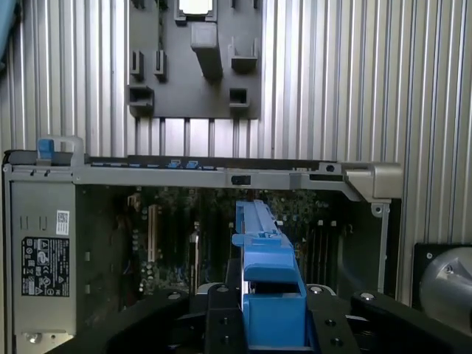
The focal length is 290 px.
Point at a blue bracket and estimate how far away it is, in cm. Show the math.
Location: (274, 315)
Edge pixels: (243, 277), (298, 269)
Apparent span = sqrt((298 - 243)**2 + (277 - 269)**2) = 56 px
Real span ~ 2.1 cm
Depth = focal length * real span / apparent span = 290 * 2.1 / 56 = 10.9 cm
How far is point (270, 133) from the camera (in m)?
0.464
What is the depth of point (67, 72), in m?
0.455
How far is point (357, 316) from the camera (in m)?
0.111
